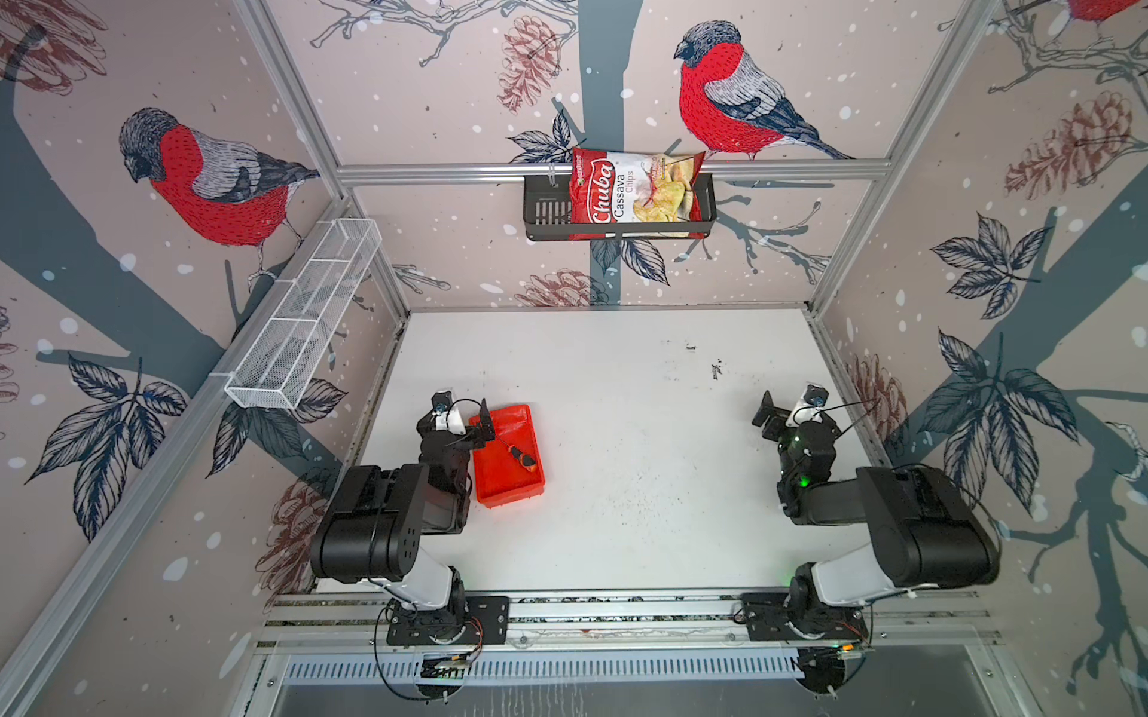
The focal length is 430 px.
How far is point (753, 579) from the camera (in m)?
0.81
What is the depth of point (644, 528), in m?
0.85
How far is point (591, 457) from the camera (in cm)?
94.8
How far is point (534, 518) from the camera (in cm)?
87.3
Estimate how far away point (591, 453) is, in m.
0.95
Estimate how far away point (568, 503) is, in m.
0.88
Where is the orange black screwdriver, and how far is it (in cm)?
(527, 462), 90.5 cm
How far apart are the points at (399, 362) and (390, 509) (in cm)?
71.6
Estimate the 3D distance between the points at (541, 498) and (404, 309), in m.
0.70
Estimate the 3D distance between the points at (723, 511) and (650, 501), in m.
0.15
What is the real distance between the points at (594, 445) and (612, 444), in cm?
4.0
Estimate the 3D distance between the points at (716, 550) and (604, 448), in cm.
29.6
